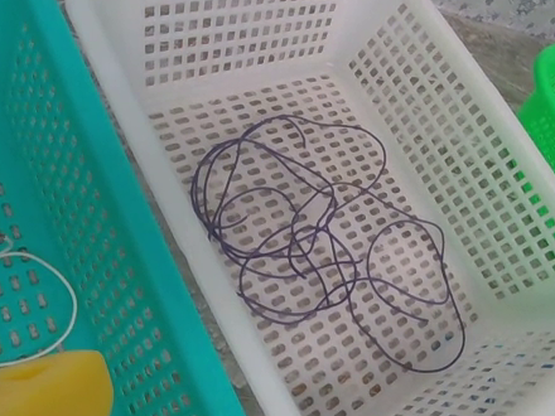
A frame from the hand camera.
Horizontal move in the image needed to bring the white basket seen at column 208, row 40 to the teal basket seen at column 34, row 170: left.
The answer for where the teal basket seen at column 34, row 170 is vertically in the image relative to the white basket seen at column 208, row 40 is down.
